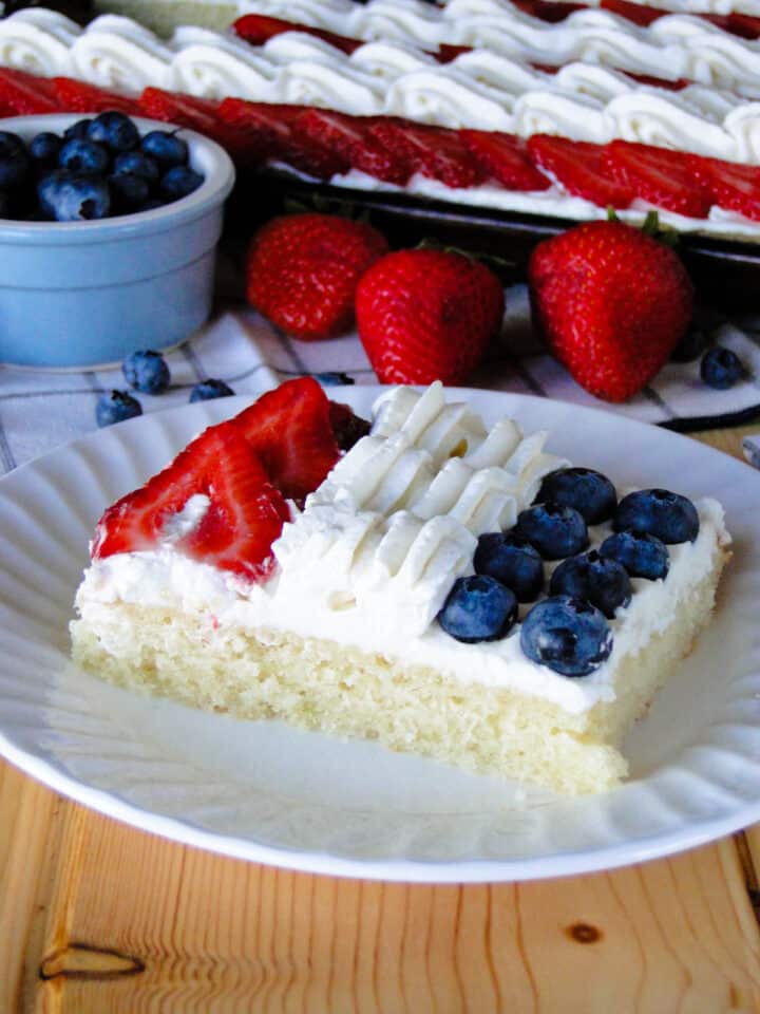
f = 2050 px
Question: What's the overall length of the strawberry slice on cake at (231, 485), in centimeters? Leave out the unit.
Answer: 4.5

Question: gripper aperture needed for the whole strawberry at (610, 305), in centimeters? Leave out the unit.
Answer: 3.6

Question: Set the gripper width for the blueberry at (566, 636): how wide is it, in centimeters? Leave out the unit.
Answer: 1.3

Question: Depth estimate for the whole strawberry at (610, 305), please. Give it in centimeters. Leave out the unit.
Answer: 43.0

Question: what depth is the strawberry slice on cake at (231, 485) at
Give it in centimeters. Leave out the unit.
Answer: 33.2

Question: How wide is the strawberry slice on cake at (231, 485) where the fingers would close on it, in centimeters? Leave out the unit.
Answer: 2.4

